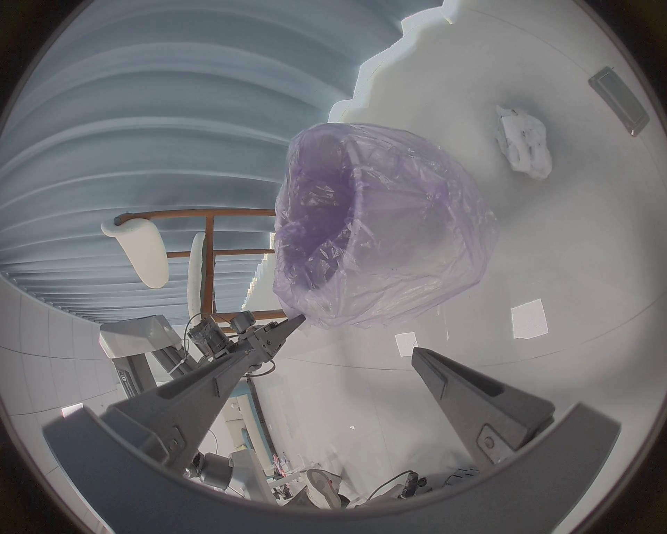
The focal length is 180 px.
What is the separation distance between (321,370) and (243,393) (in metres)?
3.532

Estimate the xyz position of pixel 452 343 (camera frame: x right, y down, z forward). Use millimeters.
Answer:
(221, 142, 279)

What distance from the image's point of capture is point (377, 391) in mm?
433

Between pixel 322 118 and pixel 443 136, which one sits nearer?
pixel 443 136

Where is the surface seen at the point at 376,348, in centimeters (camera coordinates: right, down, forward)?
(11.3, 21.6, 44.5)

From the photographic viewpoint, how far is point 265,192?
75.4 centimetres

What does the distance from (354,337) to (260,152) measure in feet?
2.390

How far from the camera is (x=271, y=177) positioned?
643 millimetres

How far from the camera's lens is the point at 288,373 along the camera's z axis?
42.55 inches

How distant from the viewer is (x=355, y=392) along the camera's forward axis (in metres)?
0.508

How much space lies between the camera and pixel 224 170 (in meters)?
0.542

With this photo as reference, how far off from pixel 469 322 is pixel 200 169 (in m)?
0.867

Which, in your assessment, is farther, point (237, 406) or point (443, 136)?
point (237, 406)

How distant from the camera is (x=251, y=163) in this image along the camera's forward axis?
57.8 cm

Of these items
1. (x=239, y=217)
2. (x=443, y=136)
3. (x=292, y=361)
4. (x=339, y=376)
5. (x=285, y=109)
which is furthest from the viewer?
(x=292, y=361)

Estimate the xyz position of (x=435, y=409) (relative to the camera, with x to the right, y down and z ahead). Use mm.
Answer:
(219, 305, 288)

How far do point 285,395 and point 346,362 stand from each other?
1052 mm

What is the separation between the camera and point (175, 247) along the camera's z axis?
0.763 meters

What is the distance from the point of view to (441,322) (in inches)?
11.80

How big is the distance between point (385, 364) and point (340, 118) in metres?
0.786

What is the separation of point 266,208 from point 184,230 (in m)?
0.443

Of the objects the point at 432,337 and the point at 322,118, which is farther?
the point at 322,118

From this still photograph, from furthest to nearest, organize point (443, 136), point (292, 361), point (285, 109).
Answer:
point (292, 361) > point (285, 109) > point (443, 136)
